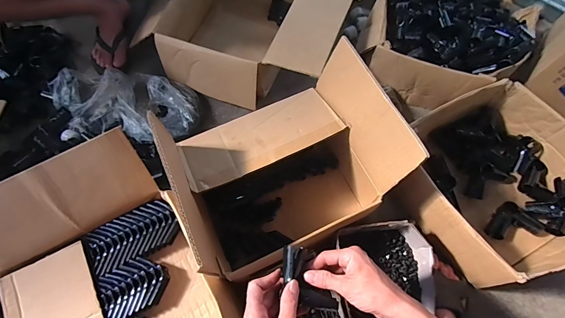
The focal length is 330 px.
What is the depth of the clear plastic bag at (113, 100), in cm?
80.8
